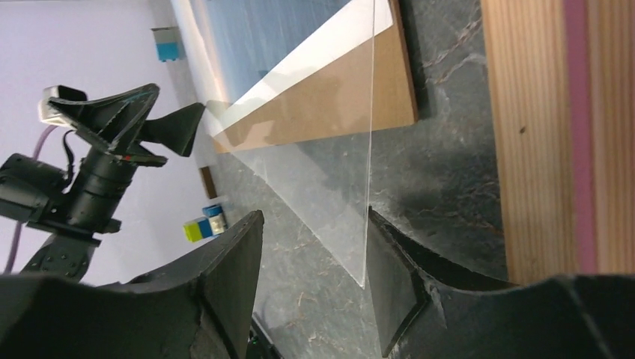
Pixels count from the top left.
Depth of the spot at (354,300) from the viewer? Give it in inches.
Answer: 8.3 inches.
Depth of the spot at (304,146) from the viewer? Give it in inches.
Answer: 8.4 inches.
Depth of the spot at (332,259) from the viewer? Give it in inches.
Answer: 8.8 inches.
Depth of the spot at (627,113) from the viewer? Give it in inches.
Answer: 2.5 inches.
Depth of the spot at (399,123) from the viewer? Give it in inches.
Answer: 4.9 inches.
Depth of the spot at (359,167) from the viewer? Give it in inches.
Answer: 6.4 inches.
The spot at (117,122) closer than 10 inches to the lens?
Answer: No.
